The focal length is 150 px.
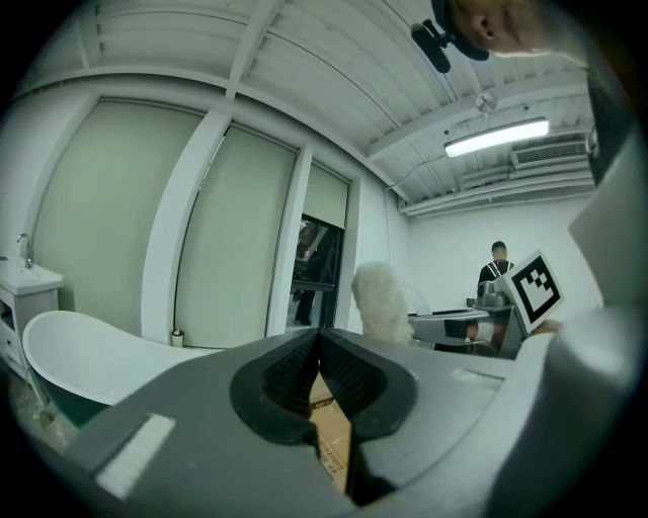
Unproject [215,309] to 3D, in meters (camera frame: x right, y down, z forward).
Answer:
(-0.887, 0.434, 1.073)

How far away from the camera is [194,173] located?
87.6cm

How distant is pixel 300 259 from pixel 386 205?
5.533 ft

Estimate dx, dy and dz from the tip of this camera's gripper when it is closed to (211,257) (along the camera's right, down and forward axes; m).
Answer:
(-0.919, -0.046, 0.977)

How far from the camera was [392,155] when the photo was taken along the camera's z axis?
6.095 ft

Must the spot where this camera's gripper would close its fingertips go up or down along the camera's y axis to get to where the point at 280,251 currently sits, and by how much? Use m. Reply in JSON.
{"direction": "up", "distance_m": 0.101}

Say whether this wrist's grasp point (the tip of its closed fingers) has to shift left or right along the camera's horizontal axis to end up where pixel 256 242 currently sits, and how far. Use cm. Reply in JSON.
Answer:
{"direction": "left", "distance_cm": 60.8}

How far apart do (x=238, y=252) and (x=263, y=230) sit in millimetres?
311

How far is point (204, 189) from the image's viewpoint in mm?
1051

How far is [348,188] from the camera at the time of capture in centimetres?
211.1

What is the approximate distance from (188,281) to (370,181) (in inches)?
98.90

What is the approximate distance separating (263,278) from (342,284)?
3.136 ft

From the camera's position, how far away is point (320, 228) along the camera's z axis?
1.911m

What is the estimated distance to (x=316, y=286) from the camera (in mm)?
1796

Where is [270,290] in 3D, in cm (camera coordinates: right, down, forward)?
(-48.6, 32.1, 137.0)

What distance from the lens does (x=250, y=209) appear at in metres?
1.295

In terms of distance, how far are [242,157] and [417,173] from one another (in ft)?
8.282

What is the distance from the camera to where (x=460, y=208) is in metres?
2.109

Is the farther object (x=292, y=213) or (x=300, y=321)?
(x=300, y=321)

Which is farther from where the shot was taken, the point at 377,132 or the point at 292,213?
the point at 377,132

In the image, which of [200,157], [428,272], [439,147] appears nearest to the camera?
[200,157]

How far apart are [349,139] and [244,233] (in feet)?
5.489

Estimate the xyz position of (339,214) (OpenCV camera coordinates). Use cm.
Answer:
(22.4, -55.5, 197.9)

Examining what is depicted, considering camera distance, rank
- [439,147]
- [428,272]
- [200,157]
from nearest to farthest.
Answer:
[200,157] < [439,147] < [428,272]

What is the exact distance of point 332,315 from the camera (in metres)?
1.881

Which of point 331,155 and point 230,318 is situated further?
point 331,155

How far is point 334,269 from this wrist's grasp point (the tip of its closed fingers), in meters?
1.872
